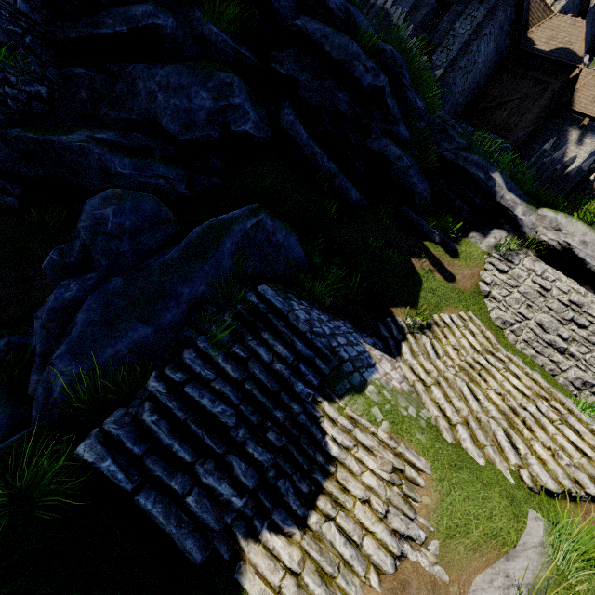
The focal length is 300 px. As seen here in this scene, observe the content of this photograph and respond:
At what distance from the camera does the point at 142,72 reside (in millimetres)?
7352

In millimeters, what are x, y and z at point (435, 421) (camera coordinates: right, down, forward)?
(2917, 2622, 6285)

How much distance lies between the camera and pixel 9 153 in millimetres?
7504

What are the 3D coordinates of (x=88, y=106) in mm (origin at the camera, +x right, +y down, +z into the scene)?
(-5459, -4997, 7781)

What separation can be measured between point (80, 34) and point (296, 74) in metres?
5.25

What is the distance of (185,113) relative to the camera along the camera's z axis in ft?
23.9

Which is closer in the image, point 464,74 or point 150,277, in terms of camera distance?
point 150,277

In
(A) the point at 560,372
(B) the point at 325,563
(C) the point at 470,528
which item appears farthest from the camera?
(A) the point at 560,372

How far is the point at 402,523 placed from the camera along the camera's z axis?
14.6 feet

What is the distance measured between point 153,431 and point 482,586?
504 centimetres

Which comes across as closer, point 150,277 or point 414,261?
point 150,277

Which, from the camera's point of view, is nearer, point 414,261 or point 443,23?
point 414,261

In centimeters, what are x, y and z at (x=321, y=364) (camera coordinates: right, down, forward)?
(47, 133, 588)

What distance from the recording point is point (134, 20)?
271 inches

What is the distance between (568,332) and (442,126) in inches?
313

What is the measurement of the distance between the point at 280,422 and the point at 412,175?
8.95 m

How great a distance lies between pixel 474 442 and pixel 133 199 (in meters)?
7.93

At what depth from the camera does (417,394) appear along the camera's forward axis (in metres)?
7.03

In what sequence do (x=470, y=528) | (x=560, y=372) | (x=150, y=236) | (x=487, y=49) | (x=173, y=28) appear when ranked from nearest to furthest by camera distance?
1. (x=470, y=528)
2. (x=150, y=236)
3. (x=173, y=28)
4. (x=560, y=372)
5. (x=487, y=49)

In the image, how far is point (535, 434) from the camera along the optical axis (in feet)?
20.0

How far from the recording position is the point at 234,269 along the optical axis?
6.37m

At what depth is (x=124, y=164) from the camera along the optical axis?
7266 millimetres

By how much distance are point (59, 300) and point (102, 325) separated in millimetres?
1040
